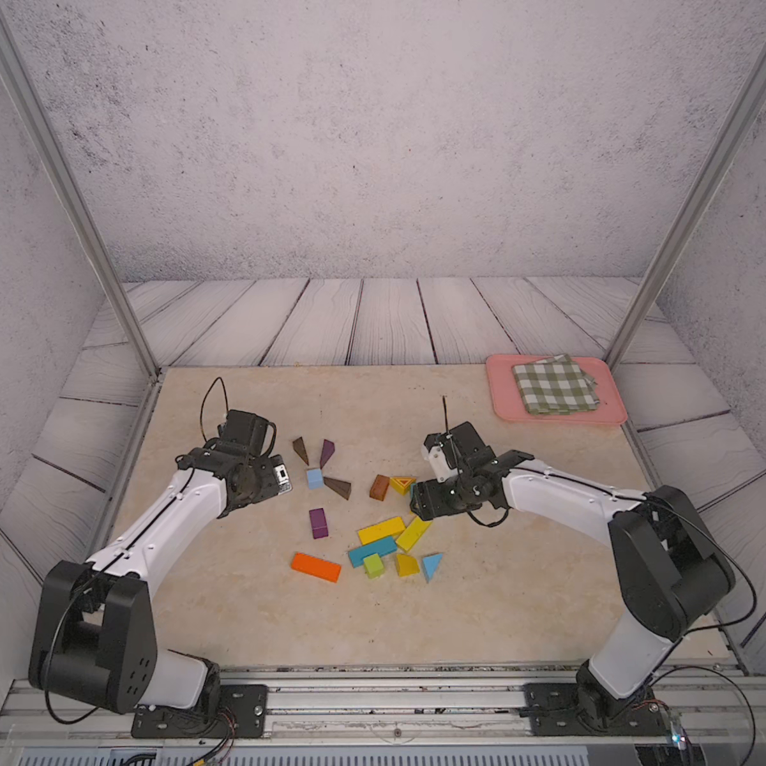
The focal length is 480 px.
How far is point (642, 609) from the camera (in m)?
0.495
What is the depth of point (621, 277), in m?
1.079
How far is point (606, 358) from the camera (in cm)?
123.2
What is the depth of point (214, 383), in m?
0.755
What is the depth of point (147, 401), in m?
1.231
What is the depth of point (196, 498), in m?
0.560
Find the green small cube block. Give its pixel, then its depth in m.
(373, 564), 0.884 m
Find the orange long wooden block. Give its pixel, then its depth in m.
(302, 563), 0.913 m
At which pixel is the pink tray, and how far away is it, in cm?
(503, 385), 119.8 cm
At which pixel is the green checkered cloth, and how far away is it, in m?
(553, 384), 1.180 m
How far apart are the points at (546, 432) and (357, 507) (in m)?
0.473
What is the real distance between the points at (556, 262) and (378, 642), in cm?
85.4
